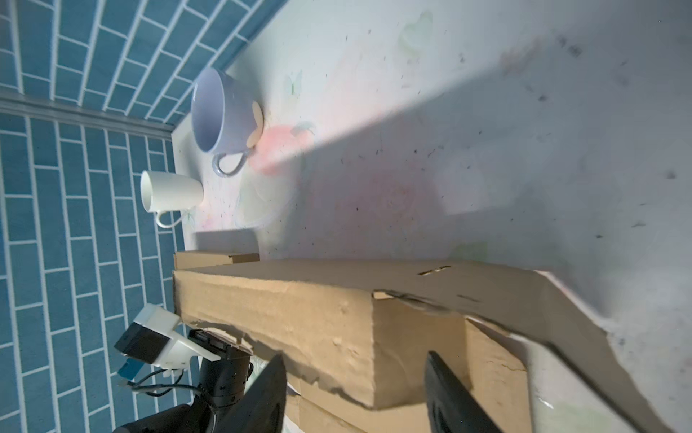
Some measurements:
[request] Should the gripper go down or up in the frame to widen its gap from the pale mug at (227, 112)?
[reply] Down.
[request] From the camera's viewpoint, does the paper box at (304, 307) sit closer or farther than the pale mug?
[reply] Closer.
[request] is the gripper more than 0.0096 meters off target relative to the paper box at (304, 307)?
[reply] Yes.
